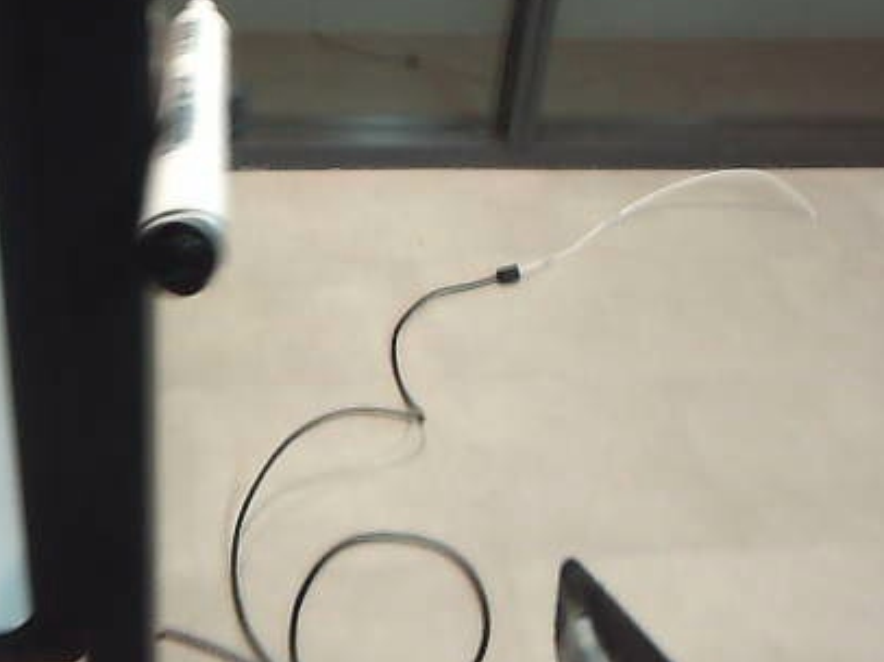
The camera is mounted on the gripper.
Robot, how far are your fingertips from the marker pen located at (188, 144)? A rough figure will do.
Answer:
roughly 12 centimeters
